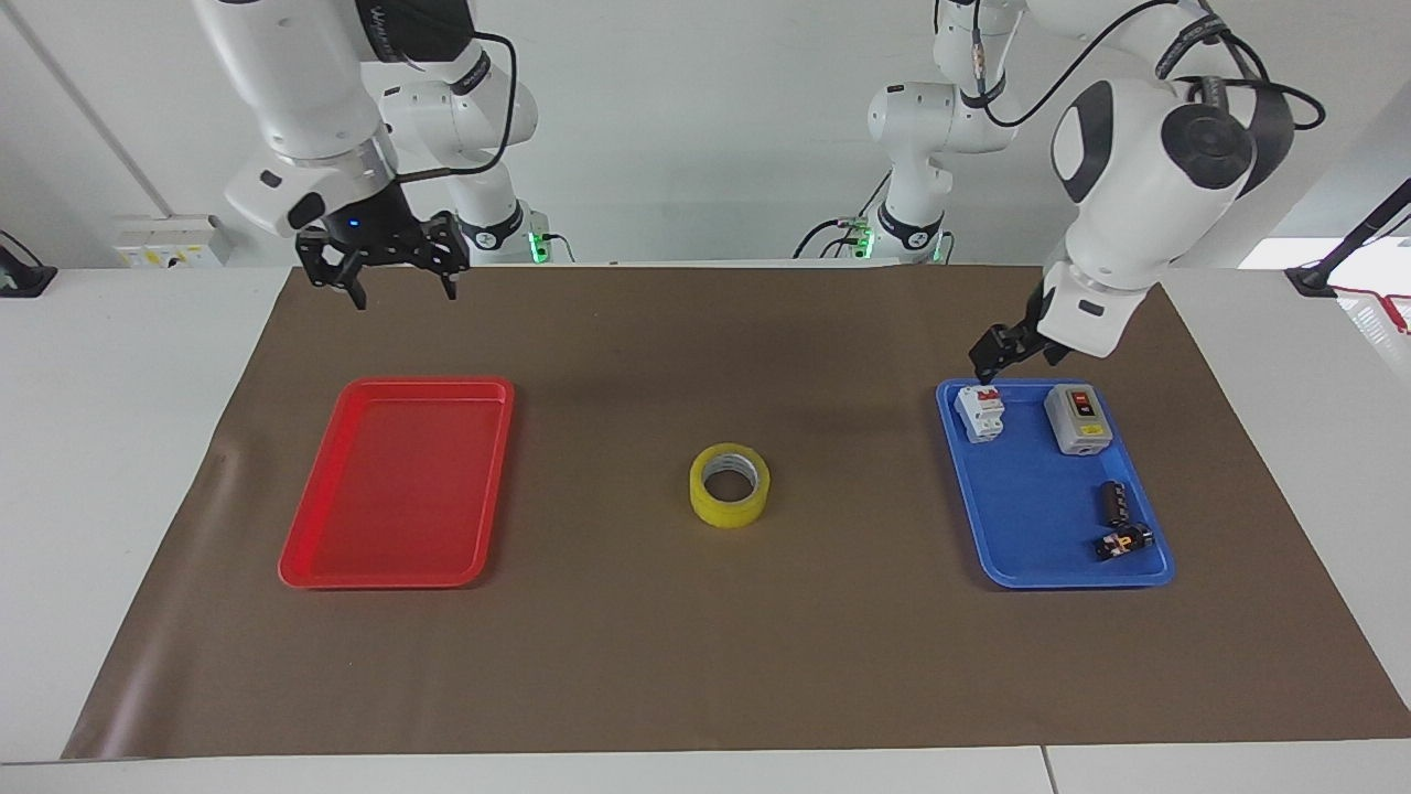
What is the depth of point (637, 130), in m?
1.71
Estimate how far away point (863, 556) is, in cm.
92.3
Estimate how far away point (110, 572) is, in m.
0.89
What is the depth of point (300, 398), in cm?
105.6
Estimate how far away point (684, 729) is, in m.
0.79
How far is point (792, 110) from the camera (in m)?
1.69
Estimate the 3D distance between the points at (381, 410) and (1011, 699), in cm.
96.2
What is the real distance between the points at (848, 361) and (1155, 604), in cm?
54.1
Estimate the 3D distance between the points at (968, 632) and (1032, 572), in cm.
12.7
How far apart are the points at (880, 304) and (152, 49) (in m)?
1.66
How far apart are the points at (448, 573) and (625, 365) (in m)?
0.42
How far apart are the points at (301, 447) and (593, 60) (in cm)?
106.9
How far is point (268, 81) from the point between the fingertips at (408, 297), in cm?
28.1
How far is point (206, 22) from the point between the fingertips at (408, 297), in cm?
31.3
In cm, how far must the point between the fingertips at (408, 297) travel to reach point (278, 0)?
32.6
